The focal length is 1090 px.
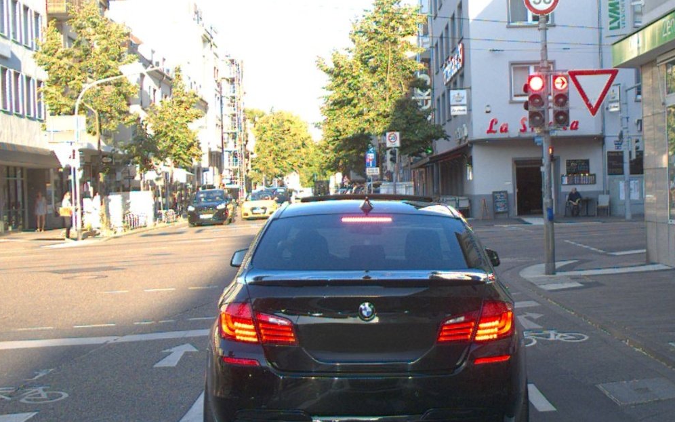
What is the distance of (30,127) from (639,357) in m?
44.6

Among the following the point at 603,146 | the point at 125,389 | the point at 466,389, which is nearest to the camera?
the point at 466,389

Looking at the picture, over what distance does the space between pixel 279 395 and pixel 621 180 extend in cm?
4275

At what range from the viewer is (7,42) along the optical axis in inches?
1869

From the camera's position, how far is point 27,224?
163ft

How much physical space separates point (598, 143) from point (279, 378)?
42.7 m

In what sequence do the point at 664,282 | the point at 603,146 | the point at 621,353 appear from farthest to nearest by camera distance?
the point at 603,146
the point at 664,282
the point at 621,353

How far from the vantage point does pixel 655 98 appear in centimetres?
1764

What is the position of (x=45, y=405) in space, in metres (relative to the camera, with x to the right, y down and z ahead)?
(-2.13, 1.35, 8.14)

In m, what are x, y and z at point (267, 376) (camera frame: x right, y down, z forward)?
(-0.35, 0.79, 5.55)

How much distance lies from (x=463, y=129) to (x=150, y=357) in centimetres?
4021

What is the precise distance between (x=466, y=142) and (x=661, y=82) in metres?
31.8

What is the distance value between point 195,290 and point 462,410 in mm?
12104

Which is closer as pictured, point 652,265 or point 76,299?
point 76,299

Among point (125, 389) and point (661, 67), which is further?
point (661, 67)

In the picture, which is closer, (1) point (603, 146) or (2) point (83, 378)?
(2) point (83, 378)

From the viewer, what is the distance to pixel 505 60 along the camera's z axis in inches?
1831

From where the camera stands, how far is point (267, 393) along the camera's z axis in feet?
18.2

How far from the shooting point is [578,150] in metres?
46.5

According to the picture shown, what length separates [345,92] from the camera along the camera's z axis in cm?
4978

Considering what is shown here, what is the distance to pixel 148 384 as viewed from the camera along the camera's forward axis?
900 cm

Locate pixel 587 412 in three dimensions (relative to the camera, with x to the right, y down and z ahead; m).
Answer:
(1.71, 1.31, 7.45)

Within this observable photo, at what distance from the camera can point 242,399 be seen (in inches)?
219
